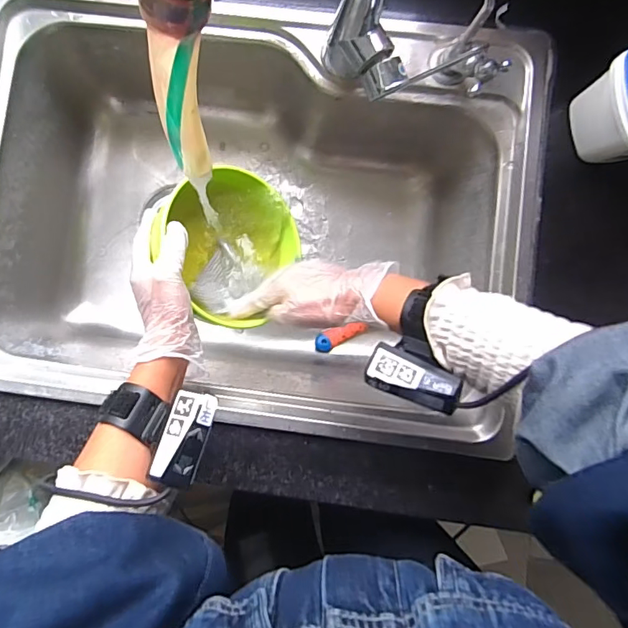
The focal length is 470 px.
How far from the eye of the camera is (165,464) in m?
0.34

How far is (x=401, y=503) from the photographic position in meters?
0.52

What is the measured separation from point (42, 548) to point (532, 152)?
0.54 meters

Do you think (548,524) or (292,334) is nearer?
(548,524)

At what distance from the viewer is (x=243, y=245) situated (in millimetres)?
528

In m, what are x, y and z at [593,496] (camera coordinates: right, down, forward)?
(0.139, 0.089, 0.272)

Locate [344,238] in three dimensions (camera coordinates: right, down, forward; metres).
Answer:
(0.041, -0.117, 0.699)

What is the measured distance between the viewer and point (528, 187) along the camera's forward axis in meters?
0.50

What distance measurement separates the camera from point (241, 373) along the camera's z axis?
1.875ft

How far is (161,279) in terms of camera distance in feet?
1.29

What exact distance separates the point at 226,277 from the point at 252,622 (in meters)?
0.33

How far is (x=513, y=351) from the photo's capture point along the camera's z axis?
34.7 centimetres

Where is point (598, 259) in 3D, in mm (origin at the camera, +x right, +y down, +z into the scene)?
(301, -65, 541)

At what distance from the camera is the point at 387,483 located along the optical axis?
0.52 metres

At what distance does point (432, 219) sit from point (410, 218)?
0.03 m

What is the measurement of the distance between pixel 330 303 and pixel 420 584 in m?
0.22

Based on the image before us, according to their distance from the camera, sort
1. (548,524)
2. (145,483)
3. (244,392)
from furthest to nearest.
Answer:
(244,392) → (145,483) → (548,524)

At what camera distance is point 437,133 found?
21.54 inches

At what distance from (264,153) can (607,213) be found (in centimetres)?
43.6

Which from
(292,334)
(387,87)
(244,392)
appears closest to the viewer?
(387,87)

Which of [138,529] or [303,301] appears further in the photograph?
[303,301]

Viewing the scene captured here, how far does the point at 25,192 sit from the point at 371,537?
2.155ft

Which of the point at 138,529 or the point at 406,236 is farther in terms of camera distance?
the point at 406,236
